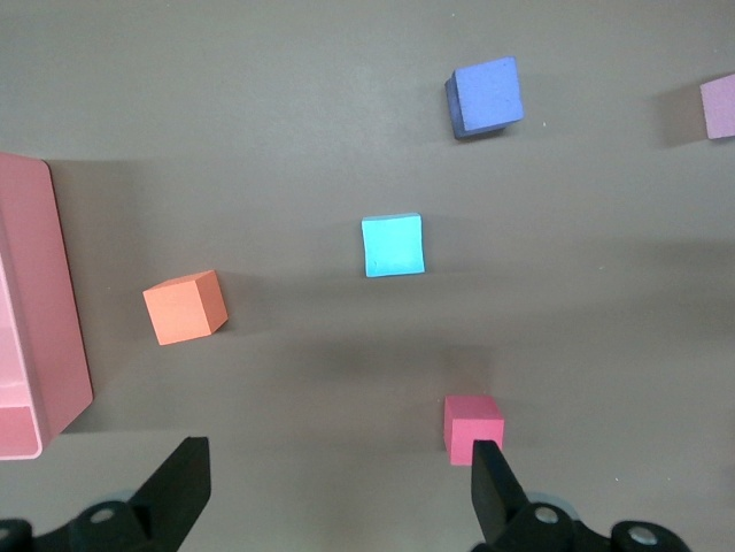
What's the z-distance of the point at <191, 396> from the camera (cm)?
55.8 cm
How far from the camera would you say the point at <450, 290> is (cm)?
52.7 cm
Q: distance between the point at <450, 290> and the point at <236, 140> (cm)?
29.8 cm
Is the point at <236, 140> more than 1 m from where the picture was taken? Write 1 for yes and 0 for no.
0
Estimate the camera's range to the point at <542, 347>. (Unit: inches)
21.3 in
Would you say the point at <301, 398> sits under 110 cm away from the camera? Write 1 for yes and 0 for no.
1
